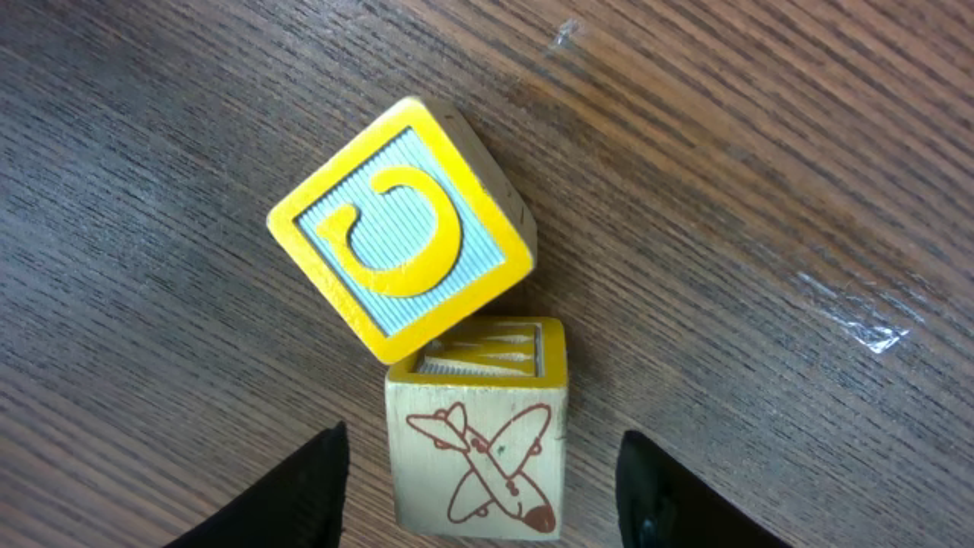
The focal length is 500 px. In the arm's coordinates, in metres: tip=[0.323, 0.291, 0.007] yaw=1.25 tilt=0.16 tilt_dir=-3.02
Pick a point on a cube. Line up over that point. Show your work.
Cube: at (478, 390)
Spot straight below the gripper: (481, 453)
Error right in the picture ~ 0.001 m
Error up in the picture ~ 0.020 m
Picture right, in the arm's axes = (cos(yaw), sin(yaw)) = (cos(1.25), sin(1.25)) = (0.315, 0.949)
Picture up, in the arm's axes = (-sin(yaw), cos(yaw)) = (-0.949, 0.315)
Move = error right * picture right + error up * picture up = 0.001 * (0.315, 0.949) + 0.020 * (-0.949, 0.315) = (-0.019, 0.007) m
New position = tip + move = (0.323, 0.291) + (-0.019, 0.007) = (0.304, 0.298) m
Length of the move = sqrt((-0.019)**2 + 0.007**2) = 0.02025 m
Lined up before moving (within 0.02 m)? 0.02025 >= 0.02, so no
